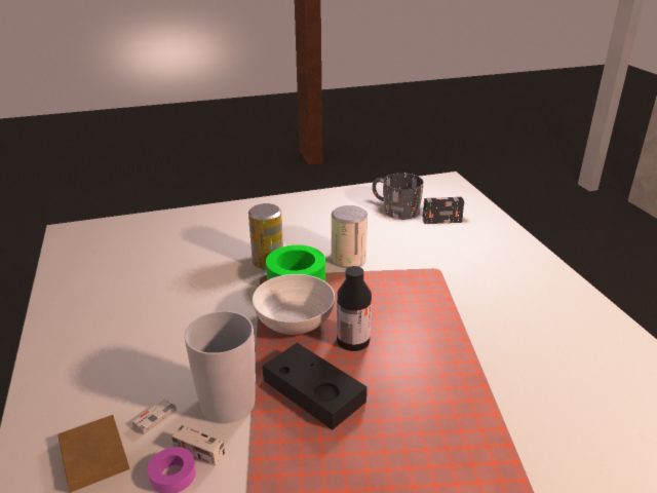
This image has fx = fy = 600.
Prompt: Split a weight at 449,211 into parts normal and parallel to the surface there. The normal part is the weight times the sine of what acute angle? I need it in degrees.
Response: 0°

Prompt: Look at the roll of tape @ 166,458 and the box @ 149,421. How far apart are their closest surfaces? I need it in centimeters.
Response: 5.9 cm

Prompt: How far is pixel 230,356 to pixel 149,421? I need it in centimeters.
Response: 17.4 cm

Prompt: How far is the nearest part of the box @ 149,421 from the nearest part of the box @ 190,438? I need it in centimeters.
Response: 4.9 cm

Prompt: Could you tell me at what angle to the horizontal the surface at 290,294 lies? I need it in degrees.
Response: 51°

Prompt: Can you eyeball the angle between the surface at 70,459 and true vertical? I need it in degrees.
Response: 90°

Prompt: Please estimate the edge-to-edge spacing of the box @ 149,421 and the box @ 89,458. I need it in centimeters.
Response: 2.1 cm

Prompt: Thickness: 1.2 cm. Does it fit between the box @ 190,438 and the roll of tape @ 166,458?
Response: no

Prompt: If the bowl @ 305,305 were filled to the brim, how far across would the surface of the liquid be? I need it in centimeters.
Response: 13.9 cm

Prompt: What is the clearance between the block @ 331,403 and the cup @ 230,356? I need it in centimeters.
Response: 2.5 cm

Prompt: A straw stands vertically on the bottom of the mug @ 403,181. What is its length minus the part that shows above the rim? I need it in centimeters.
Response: 7.9 cm

